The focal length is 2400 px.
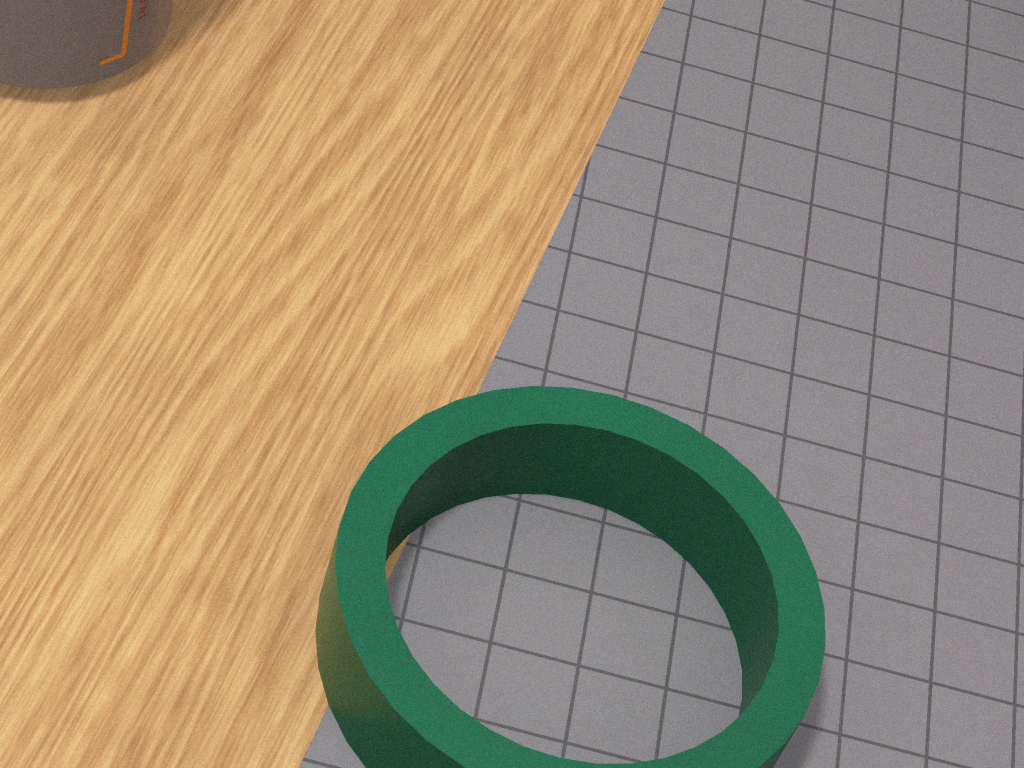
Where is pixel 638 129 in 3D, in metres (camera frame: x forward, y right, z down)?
(0.566, 0.030, -0.060)

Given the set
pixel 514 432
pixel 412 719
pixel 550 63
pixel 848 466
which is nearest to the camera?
pixel 412 719

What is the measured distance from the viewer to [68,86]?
0.526m

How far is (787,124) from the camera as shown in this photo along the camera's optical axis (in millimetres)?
579

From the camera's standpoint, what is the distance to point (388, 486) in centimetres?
45.6

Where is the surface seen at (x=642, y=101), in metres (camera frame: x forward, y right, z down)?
(0.573, 0.031, -0.067)

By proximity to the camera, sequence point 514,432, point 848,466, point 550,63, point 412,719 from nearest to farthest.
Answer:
point 412,719
point 514,432
point 848,466
point 550,63

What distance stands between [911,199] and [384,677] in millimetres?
209

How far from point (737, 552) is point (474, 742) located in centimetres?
7.7

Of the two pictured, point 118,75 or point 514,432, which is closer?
point 514,432

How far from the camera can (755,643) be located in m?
0.470

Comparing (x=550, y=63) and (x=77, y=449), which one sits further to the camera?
(x=550, y=63)

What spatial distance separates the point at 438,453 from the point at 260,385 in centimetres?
5.1

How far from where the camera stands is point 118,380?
0.488 meters

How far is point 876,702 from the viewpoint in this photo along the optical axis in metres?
0.479

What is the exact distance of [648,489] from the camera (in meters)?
0.485

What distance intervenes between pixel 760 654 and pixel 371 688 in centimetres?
8.1

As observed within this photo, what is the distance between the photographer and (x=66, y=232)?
1.669 ft

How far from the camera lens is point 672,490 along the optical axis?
48.1 centimetres

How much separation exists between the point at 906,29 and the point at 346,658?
25.8 centimetres

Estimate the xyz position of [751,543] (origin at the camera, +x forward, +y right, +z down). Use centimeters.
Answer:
(46.9, 4.7, 3.1)
